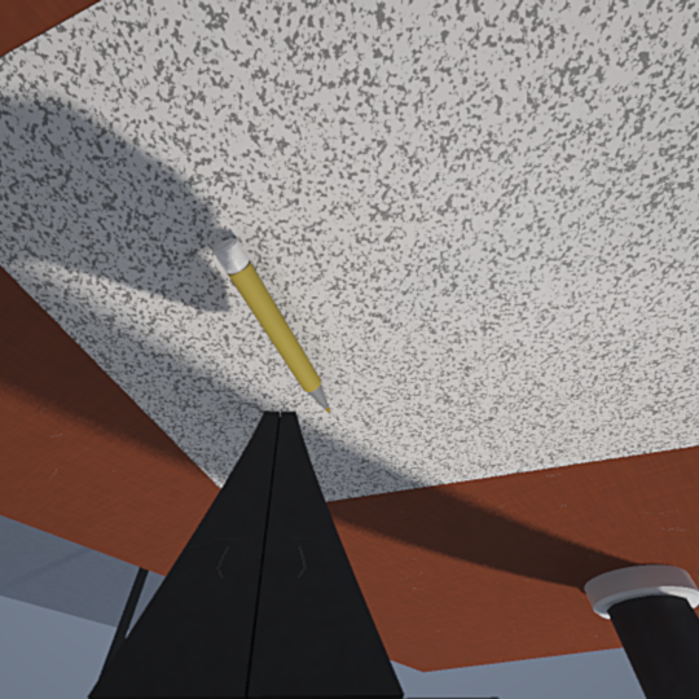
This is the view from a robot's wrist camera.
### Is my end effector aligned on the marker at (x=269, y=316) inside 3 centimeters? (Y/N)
Y.

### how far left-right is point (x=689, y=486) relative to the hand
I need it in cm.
right by 26.9

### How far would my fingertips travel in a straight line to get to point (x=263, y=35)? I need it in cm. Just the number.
12.6

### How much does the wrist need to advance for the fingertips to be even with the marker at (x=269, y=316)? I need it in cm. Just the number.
4.6

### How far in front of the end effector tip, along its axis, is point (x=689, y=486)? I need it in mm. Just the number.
52

